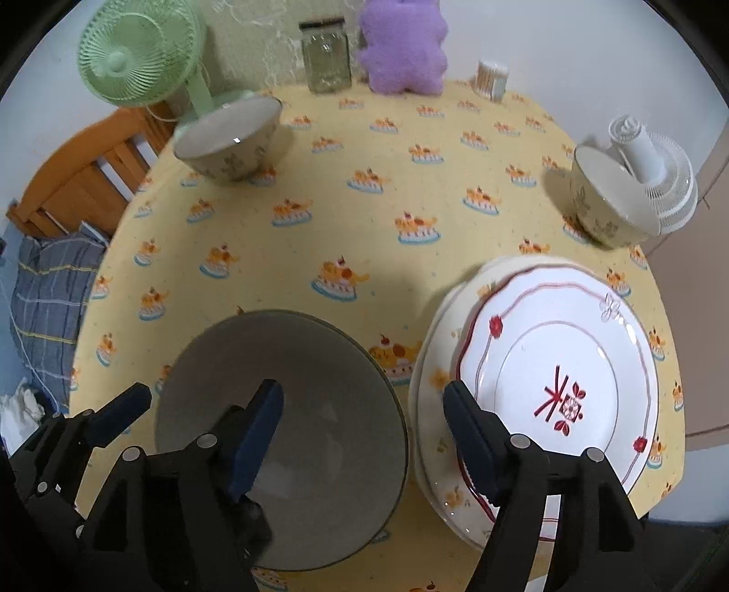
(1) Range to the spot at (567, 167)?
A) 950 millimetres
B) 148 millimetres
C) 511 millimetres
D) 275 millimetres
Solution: D) 275 millimetres
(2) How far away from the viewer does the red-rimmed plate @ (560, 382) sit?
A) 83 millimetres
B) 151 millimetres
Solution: B) 151 millimetres
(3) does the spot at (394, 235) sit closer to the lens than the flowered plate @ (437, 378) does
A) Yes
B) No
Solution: B) No
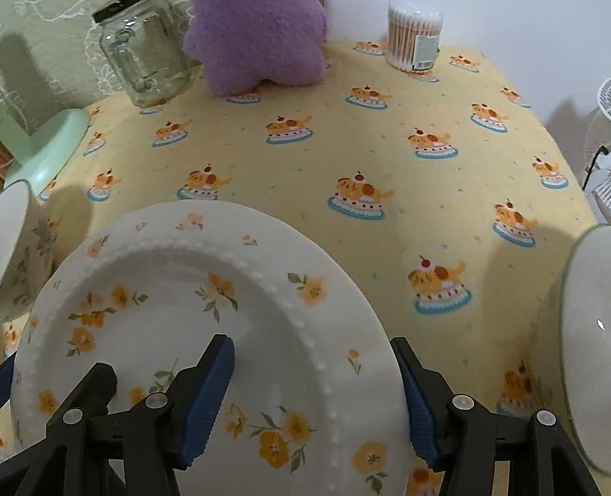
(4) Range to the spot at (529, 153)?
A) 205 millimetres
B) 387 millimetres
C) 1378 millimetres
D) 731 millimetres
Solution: A) 205 millimetres
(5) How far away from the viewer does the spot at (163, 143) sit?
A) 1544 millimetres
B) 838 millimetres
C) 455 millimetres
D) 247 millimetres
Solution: D) 247 millimetres
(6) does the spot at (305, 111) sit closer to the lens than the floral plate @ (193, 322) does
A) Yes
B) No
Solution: B) No
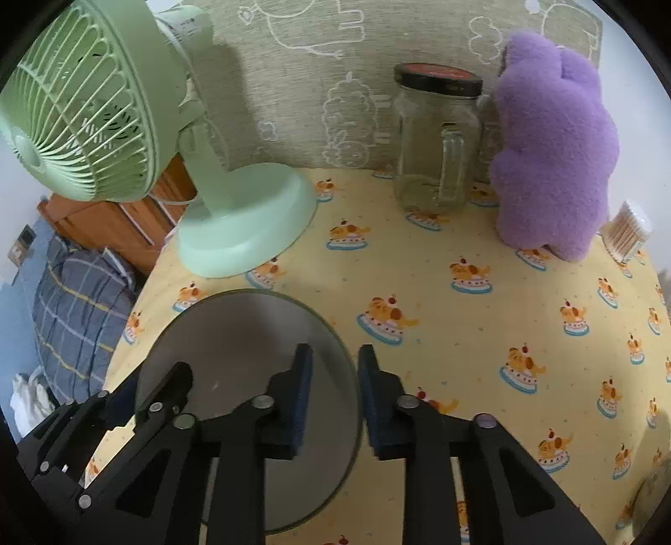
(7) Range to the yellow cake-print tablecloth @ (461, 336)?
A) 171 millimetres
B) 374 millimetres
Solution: A) 171 millimetres
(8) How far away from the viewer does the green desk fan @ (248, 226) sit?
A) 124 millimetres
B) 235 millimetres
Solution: B) 235 millimetres
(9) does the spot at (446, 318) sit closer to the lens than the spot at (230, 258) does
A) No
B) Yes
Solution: B) Yes
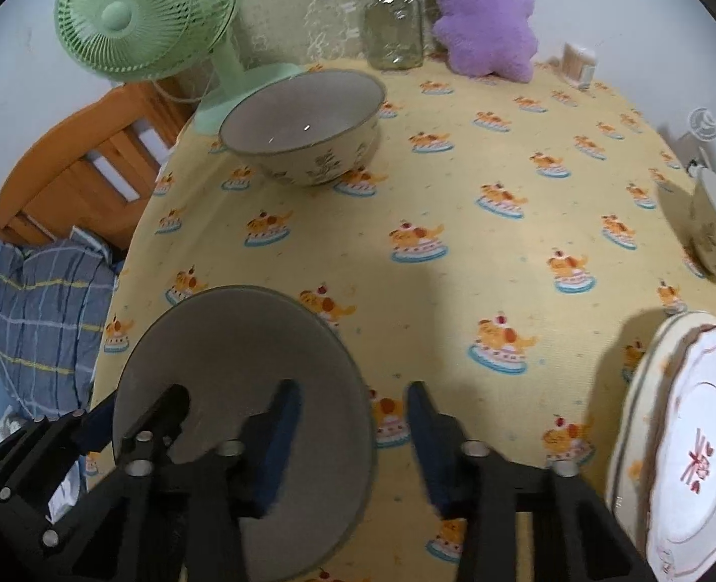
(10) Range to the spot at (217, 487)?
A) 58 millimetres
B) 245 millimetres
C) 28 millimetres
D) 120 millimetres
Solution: A) 58 millimetres
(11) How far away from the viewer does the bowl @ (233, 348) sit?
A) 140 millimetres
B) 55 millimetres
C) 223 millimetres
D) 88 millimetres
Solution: A) 140 millimetres
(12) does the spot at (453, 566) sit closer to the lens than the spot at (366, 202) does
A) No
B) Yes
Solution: B) Yes
